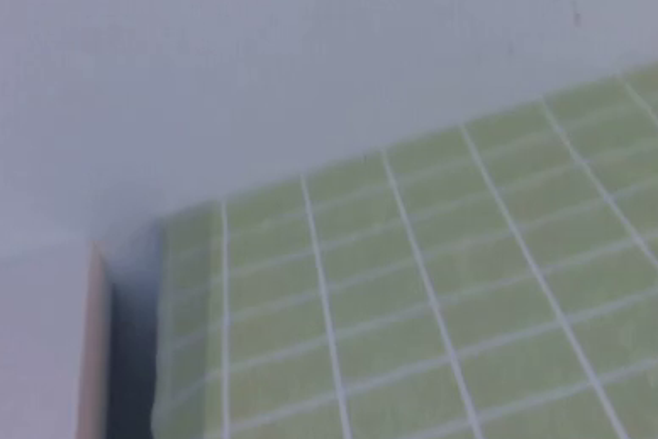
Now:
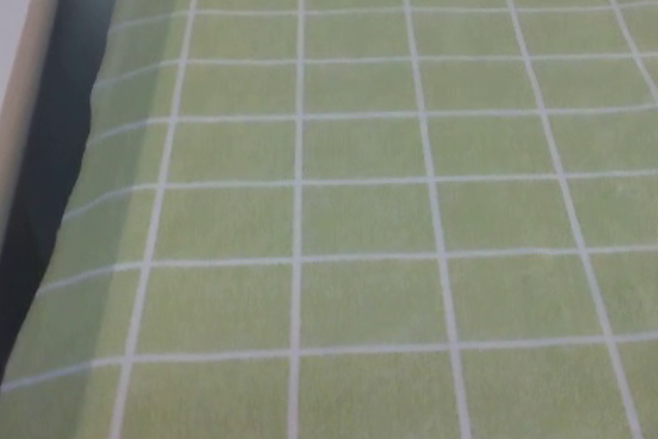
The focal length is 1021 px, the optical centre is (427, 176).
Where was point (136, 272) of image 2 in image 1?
out of view
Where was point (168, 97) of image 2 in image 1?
[218, 409]
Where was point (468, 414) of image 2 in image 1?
out of view
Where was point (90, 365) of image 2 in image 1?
out of view
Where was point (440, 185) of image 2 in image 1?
[482, 425]
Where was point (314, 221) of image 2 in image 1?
out of view
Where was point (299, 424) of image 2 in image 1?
out of view
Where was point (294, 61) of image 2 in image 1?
[325, 340]
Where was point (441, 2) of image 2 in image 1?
[447, 240]
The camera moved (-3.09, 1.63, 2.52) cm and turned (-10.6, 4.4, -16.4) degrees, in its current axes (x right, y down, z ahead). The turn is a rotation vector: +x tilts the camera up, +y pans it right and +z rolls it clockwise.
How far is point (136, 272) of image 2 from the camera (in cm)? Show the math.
Match in image 1: out of view, so can't triangulate
Estimated depth ≈ 33.1 cm
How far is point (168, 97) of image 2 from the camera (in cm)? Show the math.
Match in image 1: (218, 409)
Lens distortion: small
Corrected for the turn = (218, 409) rotated by (10.6, -4.4, 16.4) degrees = (109, 142)
Shift in x = 109 - 168 = -59 px
Pixels from centre = 109 - 427 = -318 px
Depth = (focal length · move right - pixels from centre · move ahead) / shift = (1021 · (-3.09) - (-318) · 2.52) / (-59) = (-3154.89 - (-801.36)) / (-59) = -2353.53 / (-59) = 39.9 cm
